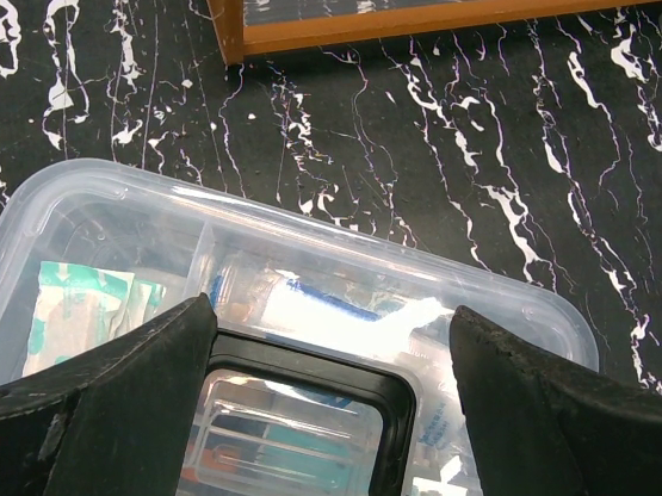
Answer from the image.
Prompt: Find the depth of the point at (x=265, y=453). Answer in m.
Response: 0.148 metres

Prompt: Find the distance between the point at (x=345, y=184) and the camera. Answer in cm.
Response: 31.8 centimetres

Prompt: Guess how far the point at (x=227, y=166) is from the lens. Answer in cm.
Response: 30.7 centimetres

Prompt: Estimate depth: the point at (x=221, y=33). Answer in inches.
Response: 12.0 inches

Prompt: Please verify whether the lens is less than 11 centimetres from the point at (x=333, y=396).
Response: Nope

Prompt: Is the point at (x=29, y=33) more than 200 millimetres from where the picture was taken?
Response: Yep

